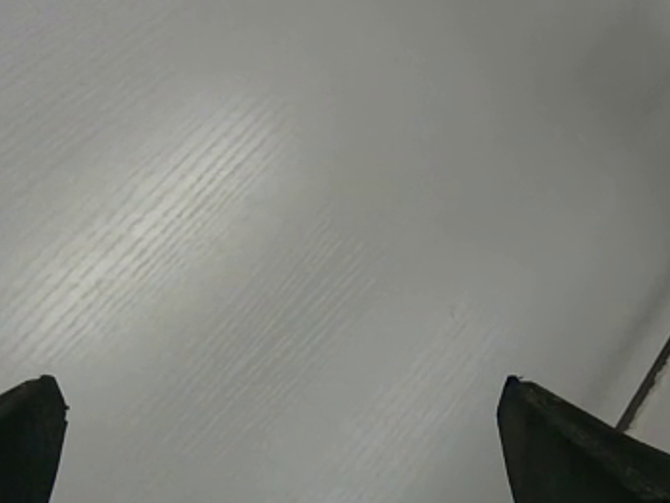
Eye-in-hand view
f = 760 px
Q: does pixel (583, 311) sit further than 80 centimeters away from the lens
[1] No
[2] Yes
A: 1
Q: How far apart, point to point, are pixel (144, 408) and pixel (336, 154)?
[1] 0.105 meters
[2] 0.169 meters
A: 2
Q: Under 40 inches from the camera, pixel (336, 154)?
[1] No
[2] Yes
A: 2
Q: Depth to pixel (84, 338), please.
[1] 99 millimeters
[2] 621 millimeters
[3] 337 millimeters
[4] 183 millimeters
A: 3
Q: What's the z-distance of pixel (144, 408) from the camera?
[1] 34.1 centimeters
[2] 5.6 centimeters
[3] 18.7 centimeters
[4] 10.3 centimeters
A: 1
